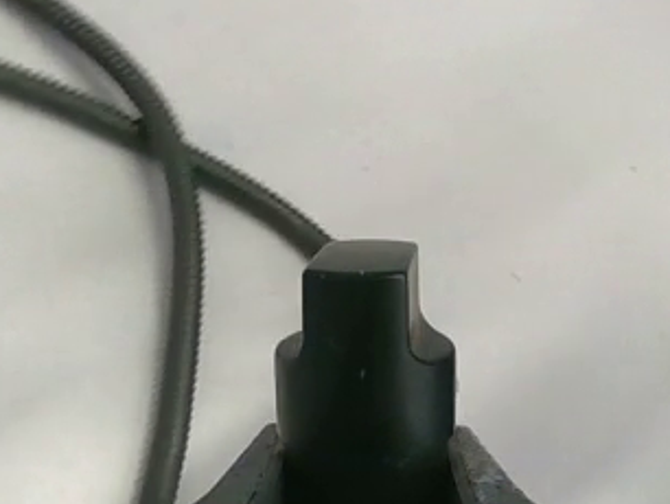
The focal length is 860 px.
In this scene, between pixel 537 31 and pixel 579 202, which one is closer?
pixel 579 202

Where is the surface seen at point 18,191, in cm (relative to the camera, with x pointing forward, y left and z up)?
(35.8, 12.8, 2.4)

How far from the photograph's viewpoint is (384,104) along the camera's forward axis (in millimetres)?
481

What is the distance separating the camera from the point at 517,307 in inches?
17.86

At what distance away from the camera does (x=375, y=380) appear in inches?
4.24

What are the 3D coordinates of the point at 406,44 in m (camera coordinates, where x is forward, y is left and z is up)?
(0.514, -0.042, 0.119)

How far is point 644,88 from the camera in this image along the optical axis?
2.007 feet

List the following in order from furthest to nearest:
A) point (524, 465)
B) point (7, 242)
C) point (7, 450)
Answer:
1. point (524, 465)
2. point (7, 242)
3. point (7, 450)

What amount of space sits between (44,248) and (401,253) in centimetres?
26.6

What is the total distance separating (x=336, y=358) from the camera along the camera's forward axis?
0.108 metres

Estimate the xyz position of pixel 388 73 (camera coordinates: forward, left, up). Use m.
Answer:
(0.495, -0.031, 0.099)

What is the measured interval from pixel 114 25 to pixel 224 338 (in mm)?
164

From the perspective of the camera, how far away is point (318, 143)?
0.445 meters

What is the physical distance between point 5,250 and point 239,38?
175 millimetres

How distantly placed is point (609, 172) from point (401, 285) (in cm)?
47.3

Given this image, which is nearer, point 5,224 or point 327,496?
point 327,496

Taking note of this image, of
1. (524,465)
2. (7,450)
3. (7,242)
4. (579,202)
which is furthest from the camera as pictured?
(579,202)

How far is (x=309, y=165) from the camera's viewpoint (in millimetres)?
436

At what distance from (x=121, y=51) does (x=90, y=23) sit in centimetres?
1.8

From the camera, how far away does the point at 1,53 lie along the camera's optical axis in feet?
1.271

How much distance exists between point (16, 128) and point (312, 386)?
0.987 ft

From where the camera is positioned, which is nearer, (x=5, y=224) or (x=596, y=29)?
(x=5, y=224)

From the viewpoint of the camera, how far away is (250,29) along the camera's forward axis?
46.3cm
